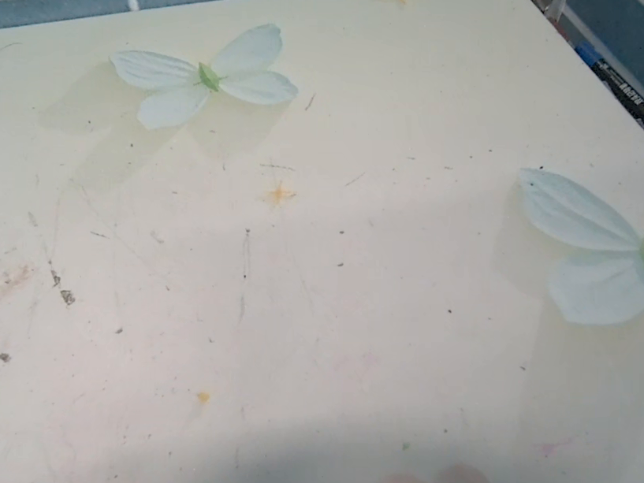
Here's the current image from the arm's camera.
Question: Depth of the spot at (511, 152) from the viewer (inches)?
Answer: 11.0

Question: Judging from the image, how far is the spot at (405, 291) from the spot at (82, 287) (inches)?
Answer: 5.3

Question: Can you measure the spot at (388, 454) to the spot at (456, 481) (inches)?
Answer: 0.9

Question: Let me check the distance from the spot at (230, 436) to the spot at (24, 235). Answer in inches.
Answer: 5.4

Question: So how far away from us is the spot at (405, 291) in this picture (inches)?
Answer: 8.6

